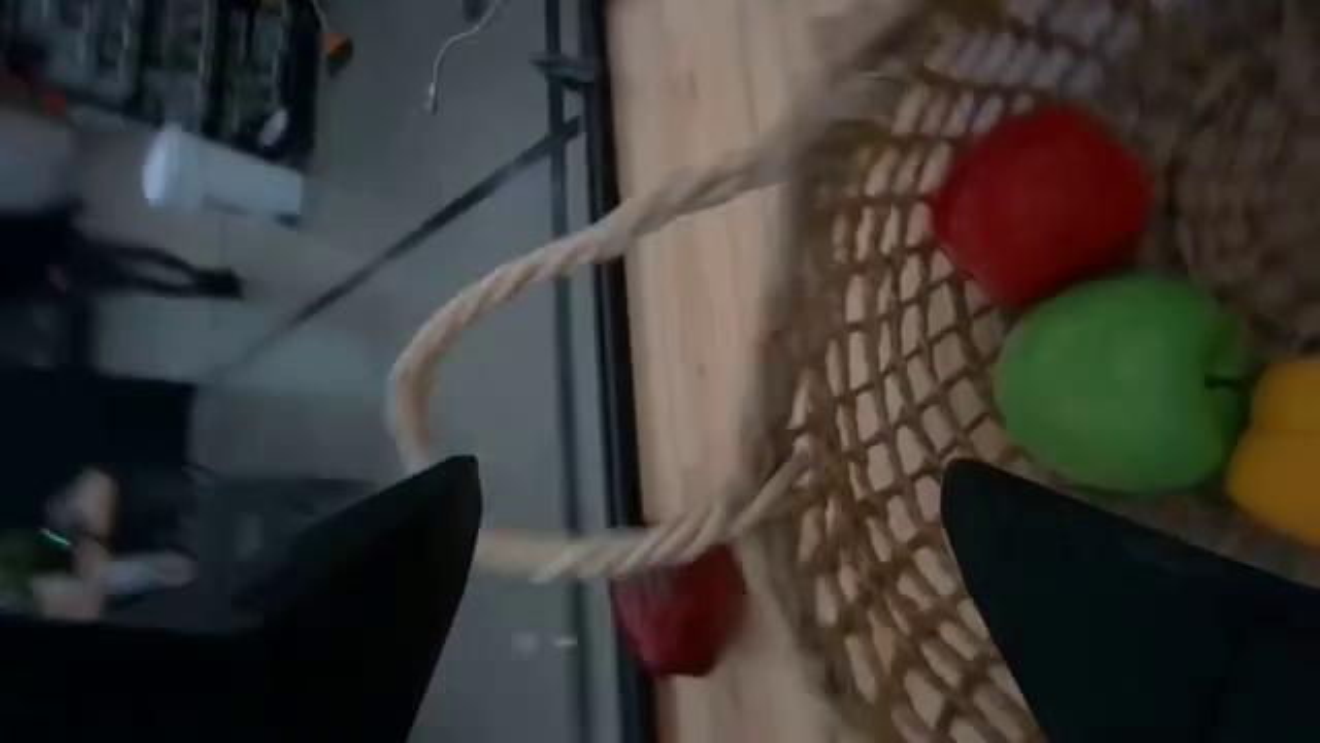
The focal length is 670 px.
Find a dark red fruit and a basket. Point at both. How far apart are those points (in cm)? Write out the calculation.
Dark red fruit: at (681, 605), depth ≈ 38.0 cm
Basket: at (1184, 83), depth ≈ 29.2 cm
Difference in the image plane ≈ 34.0 cm
Depth difference = 38.0 − 29.2 = 8.8 cm
Total distance = √(difference in the image plane² + depth difference²) = √(34.0² + 8.8²) = 35.1 cm
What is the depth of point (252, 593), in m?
0.063
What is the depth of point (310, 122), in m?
3.916
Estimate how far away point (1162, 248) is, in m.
0.289
